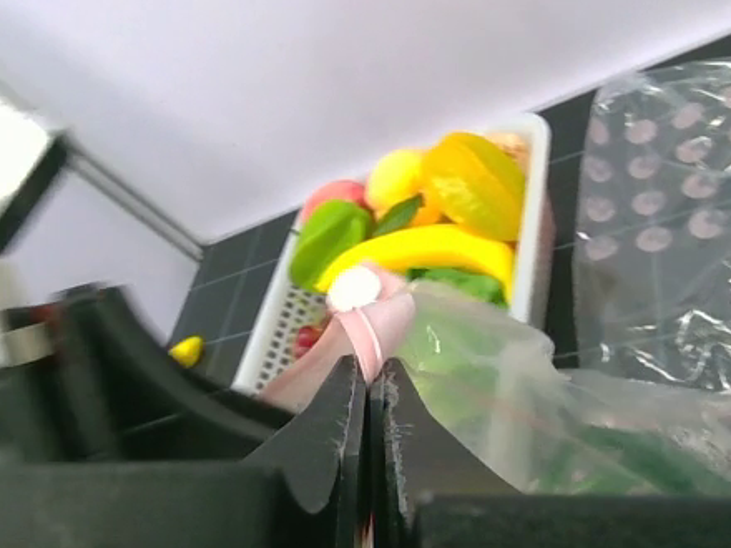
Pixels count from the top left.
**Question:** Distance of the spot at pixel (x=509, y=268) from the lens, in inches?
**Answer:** It's about 18.9 in away.

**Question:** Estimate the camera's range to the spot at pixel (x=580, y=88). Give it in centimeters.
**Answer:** Somewhere near 67.9 cm.

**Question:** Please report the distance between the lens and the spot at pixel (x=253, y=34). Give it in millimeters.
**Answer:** Roughly 706 mm from the viewpoint.

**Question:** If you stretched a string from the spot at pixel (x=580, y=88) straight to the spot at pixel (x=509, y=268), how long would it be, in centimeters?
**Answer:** Roughly 30.0 cm in a straight line.

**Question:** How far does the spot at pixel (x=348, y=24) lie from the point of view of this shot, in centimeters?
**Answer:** Depth: 67.4 cm.

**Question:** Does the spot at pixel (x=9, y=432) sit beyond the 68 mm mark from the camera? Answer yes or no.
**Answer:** yes

